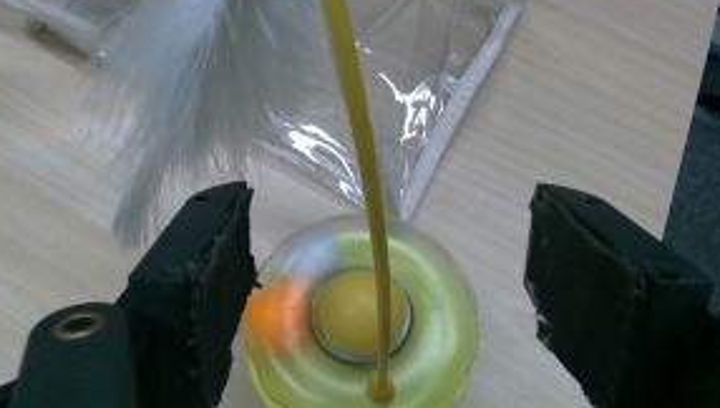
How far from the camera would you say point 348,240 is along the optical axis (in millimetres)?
210

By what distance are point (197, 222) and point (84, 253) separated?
0.20 m

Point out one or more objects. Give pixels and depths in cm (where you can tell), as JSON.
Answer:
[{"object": "thin yellow wand", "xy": [346, 76]}, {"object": "soft white feather", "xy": [190, 51]}, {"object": "orange ball", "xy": [280, 316], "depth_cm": 19.4}]

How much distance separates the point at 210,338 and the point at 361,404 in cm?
11.8

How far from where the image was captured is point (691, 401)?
0.07 meters

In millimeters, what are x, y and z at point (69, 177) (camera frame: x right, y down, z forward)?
(-145, -13, 266)

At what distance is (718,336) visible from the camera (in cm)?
6.8

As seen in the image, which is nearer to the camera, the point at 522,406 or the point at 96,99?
the point at 522,406

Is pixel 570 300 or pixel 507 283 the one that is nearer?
pixel 570 300

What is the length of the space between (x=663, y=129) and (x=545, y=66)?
0.08 m

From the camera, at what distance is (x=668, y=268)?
74mm

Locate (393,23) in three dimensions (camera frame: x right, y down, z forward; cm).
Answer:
(2.1, -11.4, 34.4)

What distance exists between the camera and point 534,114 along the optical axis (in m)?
0.33

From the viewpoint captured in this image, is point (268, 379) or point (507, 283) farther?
point (507, 283)

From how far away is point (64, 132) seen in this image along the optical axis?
278 mm

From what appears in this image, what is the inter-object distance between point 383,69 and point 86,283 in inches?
7.74

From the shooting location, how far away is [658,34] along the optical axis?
0.38 metres

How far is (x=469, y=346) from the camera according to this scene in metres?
0.20
